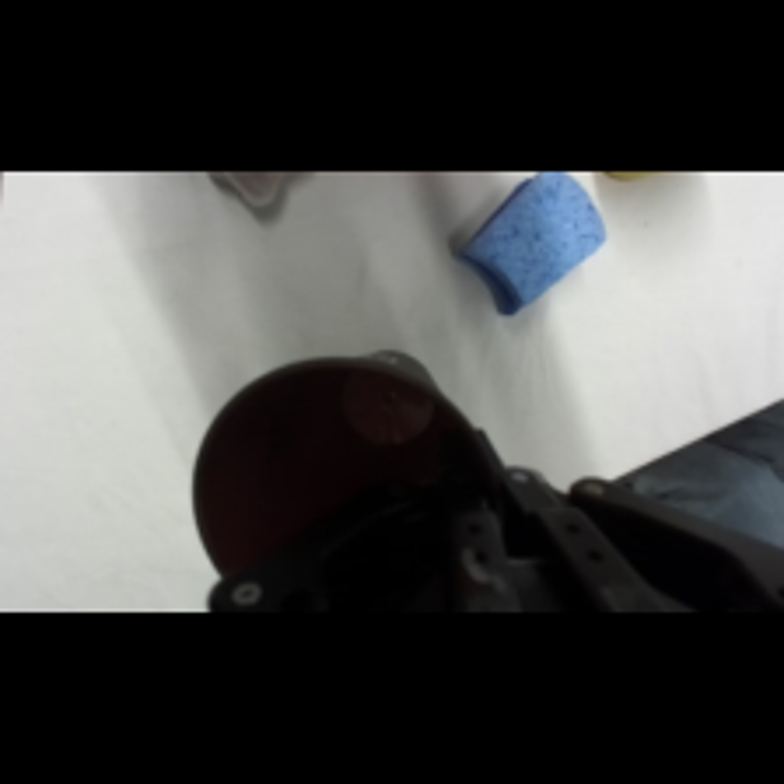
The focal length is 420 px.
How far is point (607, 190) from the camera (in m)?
0.299
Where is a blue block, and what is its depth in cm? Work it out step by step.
Location: (547, 225)
Edge pixels: (504, 204), (561, 275)
Apparent span = sqrt((561 - 504)^2 + (275 - 204)^2) = 91 px
Real span: about 5.6 cm
Depth = focal length * real span / apparent span = 420 * 5.6 / 91 = 25.8 cm
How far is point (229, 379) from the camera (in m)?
0.292
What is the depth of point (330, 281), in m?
0.289
